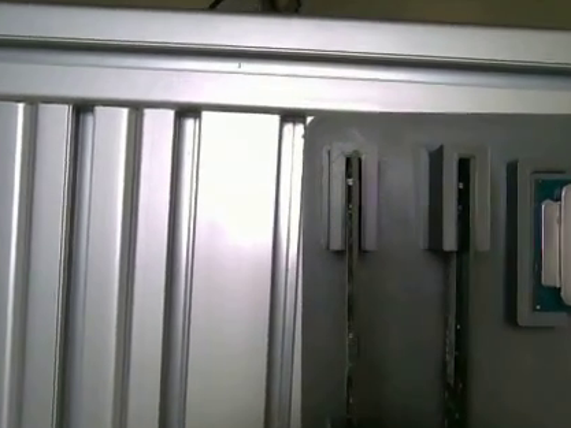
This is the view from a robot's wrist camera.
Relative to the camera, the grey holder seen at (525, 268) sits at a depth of 7.1 inches.
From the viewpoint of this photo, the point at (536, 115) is 7.6 inches away.
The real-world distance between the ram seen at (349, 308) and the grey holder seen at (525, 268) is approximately 2.4 inches.
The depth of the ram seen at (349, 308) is 7.5 inches.
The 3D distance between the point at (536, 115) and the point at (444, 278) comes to 2.7 inches.
